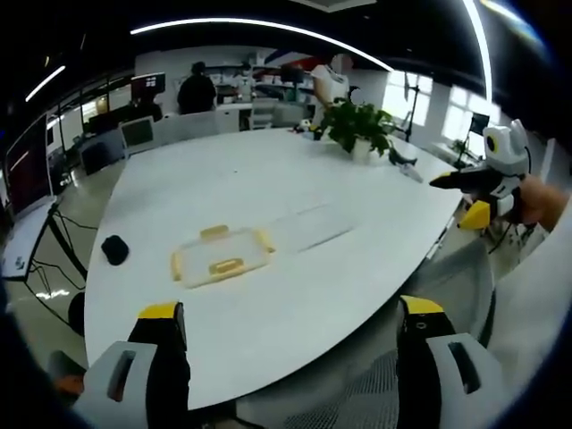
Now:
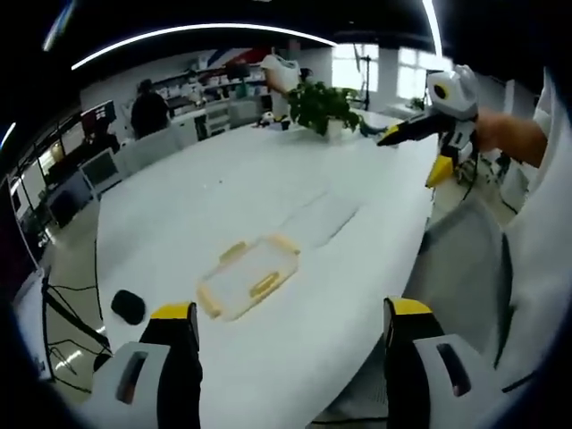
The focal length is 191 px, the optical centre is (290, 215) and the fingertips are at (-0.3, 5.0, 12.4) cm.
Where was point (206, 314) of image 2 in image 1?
[170, 276]
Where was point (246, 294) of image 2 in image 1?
[206, 270]
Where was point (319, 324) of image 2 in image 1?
[263, 319]
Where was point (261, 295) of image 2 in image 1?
[221, 275]
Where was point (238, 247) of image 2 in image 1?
[220, 228]
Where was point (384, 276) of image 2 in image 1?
[352, 298]
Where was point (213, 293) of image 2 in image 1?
[183, 261]
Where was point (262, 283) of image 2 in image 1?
[222, 264]
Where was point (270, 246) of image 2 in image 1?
[252, 238]
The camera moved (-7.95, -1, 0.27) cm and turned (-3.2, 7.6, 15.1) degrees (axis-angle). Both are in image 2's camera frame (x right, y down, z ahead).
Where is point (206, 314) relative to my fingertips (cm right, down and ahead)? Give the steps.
Same point in image 1: (170, 276)
Lens distortion: too large to triangulate
Estimated depth ≈ 26.7 cm
Right of the camera ≈ -14.3 cm
Down from the camera ≈ 16.7 cm
Offset = (right, down, depth) - fingertips = (-14.3, 16.7, 26.7) - (-0.3, 5.0, 12.4) = (-14.0, 11.7, 14.3) cm
Would the fingertips close on that exact spot? no
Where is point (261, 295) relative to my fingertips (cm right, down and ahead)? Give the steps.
Same point in image 1: (221, 275)
Lens distortion: small
Without the rotation = (221, 275) rotated by (3.2, -7.6, -15.1) degrees = (210, 286)
Shift in x = 210 - 261 = -51 px
Pixels from centre = 210 - 290 = -80 px
Depth = (focal length × move right - pixels from centre × move ahead) / shift = (191 × (-7.95) - (-80) × 0.27) / (-51) = (-1518.45 - (-21.6)) / (-51) = -1496.85 / (-51) = 29.3 cm
Right of the camera ≈ -4.9 cm
Down from the camera ≈ 13.3 cm
Offset = (right, down, depth) - fingertips = (-4.9, 13.3, 29.3) - (-0.3, 5.0, 12.4) = (-4.6, 8.3, 16.9) cm
Would the fingertips close on that exact spot? no
